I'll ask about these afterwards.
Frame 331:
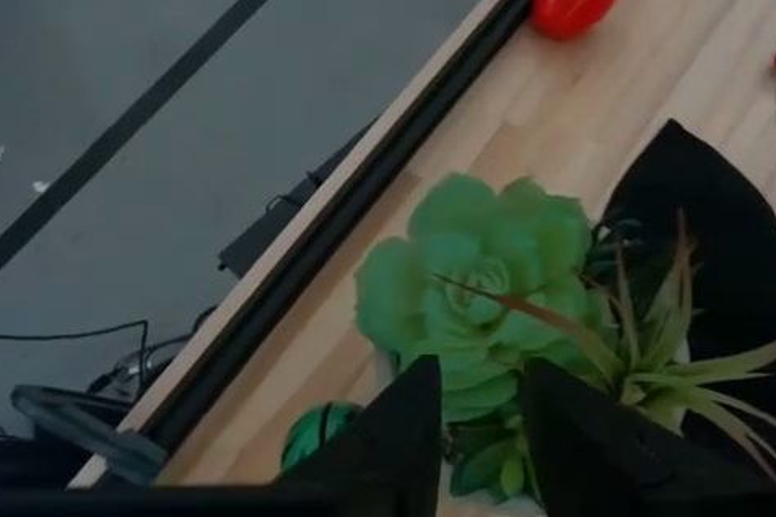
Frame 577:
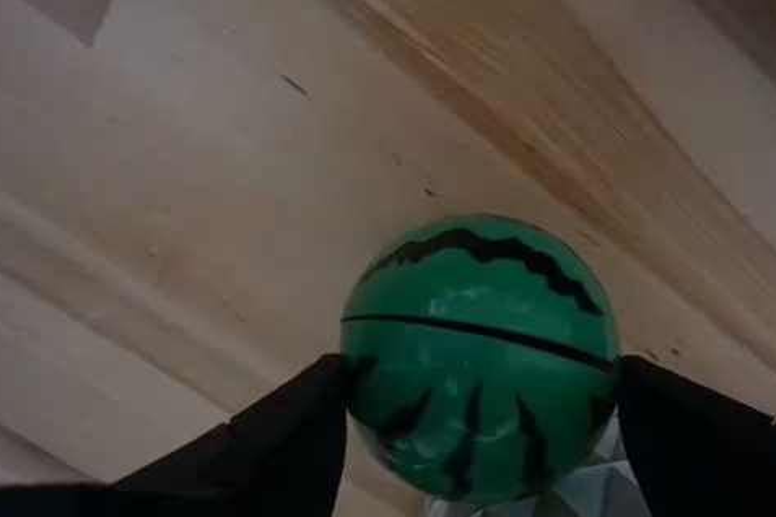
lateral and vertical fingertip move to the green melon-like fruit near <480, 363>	Left by 0.1 in, up by 0.5 in
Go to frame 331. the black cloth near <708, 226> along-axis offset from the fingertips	9.5 in
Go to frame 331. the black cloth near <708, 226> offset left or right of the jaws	Right by 6.6 in
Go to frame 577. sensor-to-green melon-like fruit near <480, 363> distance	3.7 in
